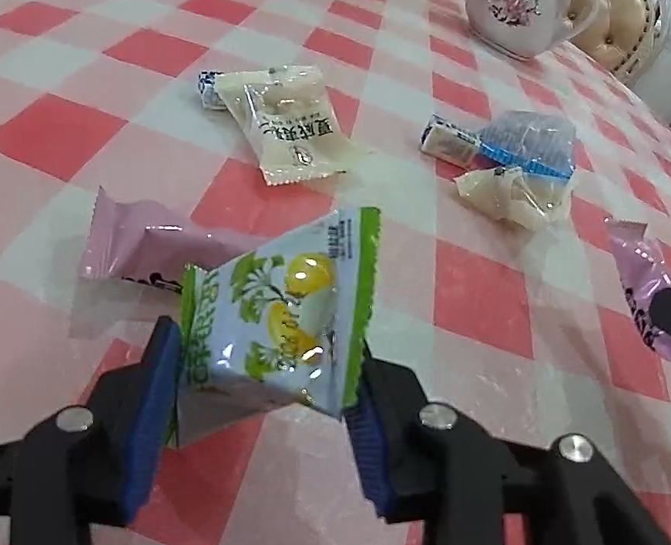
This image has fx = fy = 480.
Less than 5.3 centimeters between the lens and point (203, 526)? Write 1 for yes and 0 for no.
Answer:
0
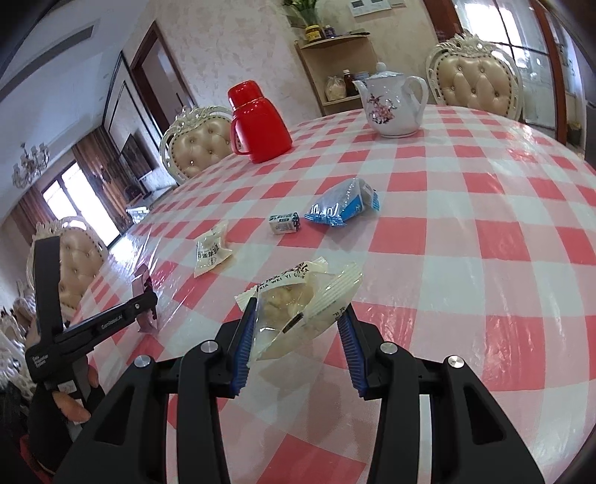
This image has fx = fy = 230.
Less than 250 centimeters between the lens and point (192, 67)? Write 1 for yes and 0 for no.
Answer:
1
